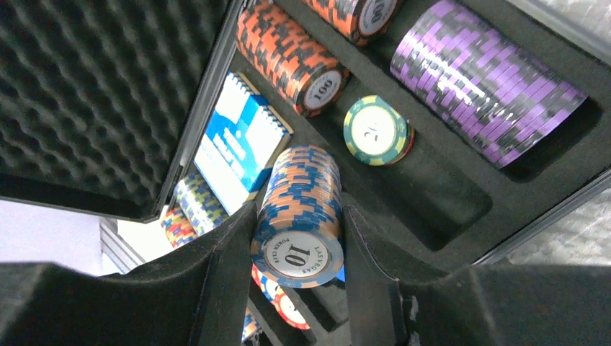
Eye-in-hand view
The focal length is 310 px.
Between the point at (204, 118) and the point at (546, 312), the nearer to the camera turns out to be the point at (546, 312).
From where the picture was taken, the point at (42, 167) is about 295 millimetres away.
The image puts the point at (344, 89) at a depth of 199 millimetres.
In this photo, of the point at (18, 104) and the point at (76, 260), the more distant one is the point at (76, 260).
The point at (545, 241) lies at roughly 174 millimetres from the camera.
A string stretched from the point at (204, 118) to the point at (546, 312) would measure 250 millimetres.
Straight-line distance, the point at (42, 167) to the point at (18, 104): 69 millimetres.
